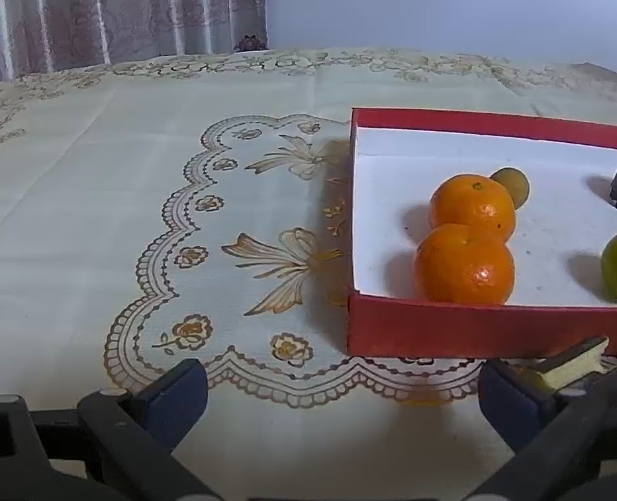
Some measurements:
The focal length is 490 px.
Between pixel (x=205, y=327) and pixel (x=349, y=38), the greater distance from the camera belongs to pixel (x=349, y=38).
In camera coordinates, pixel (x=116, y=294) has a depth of 23 centimeters.
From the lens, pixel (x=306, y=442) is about 16 centimeters away.
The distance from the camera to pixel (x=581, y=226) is 26 centimeters.
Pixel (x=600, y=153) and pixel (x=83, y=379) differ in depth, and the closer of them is pixel (x=83, y=379).
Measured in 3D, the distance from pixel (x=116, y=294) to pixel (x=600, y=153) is 33 centimeters.
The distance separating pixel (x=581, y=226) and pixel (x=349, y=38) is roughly 102 centimeters.
